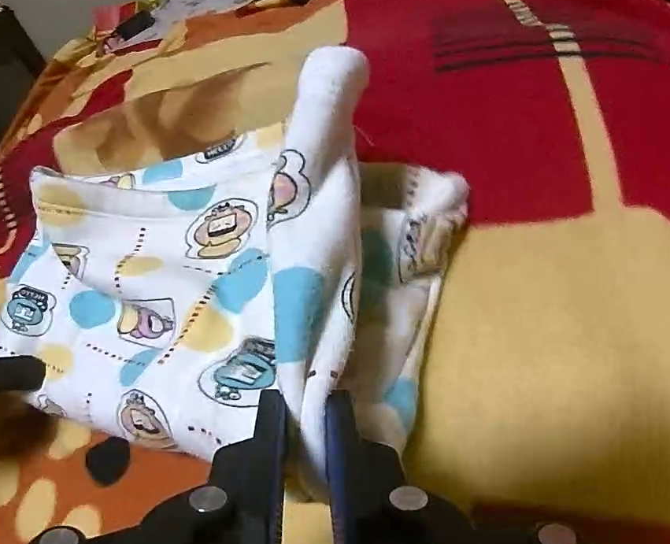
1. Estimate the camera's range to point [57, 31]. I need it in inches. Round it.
54 inches from the camera.
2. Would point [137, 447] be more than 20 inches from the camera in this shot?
no
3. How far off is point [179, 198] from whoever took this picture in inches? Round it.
Depth: 9 inches.
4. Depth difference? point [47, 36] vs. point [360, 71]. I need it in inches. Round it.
49 inches behind.
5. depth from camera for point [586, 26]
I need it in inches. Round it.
7 inches from the camera.
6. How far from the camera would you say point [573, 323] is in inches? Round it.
6 inches from the camera.
